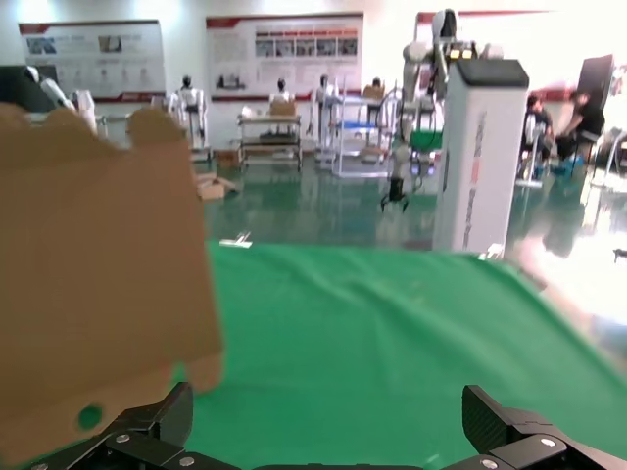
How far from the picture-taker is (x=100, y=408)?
0.371 meters

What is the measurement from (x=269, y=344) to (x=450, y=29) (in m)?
1.593

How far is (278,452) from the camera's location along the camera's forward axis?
0.343 meters

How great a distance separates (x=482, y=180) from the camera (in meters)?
1.312

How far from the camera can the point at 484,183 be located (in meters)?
1.317

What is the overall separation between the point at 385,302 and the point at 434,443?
0.836 ft

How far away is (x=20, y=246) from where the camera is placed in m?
0.299

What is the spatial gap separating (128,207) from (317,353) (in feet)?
0.923

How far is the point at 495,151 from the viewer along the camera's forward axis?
1.275 meters

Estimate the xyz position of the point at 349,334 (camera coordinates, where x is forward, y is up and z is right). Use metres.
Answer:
(0.519, -0.132, 0.045)

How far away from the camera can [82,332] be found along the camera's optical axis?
34.0 centimetres

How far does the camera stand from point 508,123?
4.075ft

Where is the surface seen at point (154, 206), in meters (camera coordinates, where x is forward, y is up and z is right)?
(0.334, 0.027, -0.141)

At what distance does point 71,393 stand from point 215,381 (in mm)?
136

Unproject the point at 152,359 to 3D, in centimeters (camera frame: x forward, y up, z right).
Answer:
(38.0, -12.3, -16.2)

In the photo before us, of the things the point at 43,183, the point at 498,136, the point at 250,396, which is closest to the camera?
the point at 43,183

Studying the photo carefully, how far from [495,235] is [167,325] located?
4.227 feet

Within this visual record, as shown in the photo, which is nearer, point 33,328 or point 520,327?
point 33,328

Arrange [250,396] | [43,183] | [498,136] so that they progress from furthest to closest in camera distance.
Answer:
1. [498,136]
2. [250,396]
3. [43,183]

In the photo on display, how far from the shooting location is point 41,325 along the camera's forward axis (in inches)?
12.72

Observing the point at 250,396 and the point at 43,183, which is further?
the point at 250,396

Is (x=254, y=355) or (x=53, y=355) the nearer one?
(x=53, y=355)

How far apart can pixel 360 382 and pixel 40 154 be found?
1.219 ft
